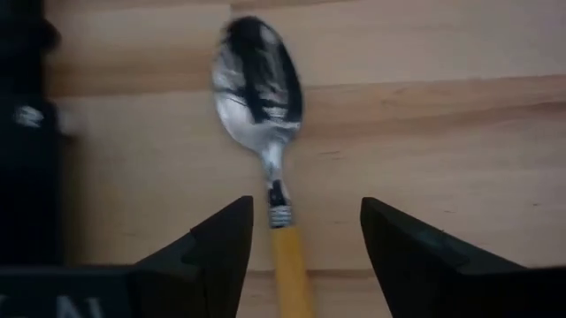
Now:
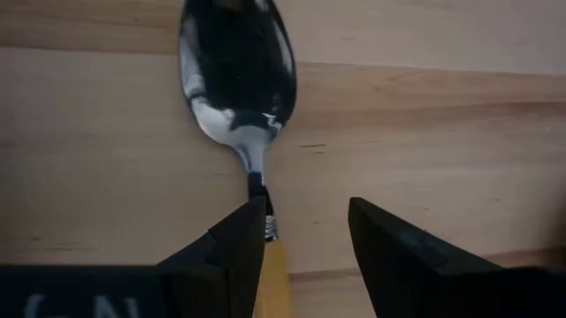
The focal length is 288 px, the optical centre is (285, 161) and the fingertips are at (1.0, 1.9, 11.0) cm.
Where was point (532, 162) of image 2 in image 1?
out of view
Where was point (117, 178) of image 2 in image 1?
[172, 181]
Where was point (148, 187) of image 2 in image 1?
[193, 188]
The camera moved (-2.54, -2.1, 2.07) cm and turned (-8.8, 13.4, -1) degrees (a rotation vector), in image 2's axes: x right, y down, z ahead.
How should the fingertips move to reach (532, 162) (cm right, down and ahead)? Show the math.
In image 1: out of view, so can't triangulate
Depth by eye ≈ 16.0 cm
Right of the camera ≈ 14.0 cm
Down from the camera ≈ 0.0 cm
From the fingertips = (right, down, depth) − fingertips = (14.0, 0.0, 16.0) − (1.0, 1.9, 11.0) = (13.0, -1.9, 5.0) cm
Is that point where the fingertips would close? no
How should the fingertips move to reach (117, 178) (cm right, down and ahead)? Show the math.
In image 1: (172, 181)
Lens distortion: small
With the camera's turn undone = (172, 181) rotated by (8.8, -13.4, 1) degrees = (84, 133)
Parallax in y = 133 − 178 = -45 px
Pixels from centre = 133 − 161 = -28 px
Depth = (focal length × move down − pixels from centre × move ahead) / parallax = (288 × (-2.1) − (-28) × 2.07) / (-45) = (-604.8 − (-57.96)) / (-45) = -546.84 / (-45) = 12.2 cm
Right of the camera = (x − centre x) × depth / focal length = (117 − 285) × 12.2 / 288 = -7.1 cm
Down from the camera = (y − centre y) × depth / focal length = (178 − 161) × 12.2 / 288 = 0.7 cm
From the fingertips = (right, down, depth) − fingertips = (-7.1, 0.7, 12.2) − (1.0, 1.9, 11.0) = (-8.1, -1.2, 1.2) cm
Is that point where the fingertips would close? no
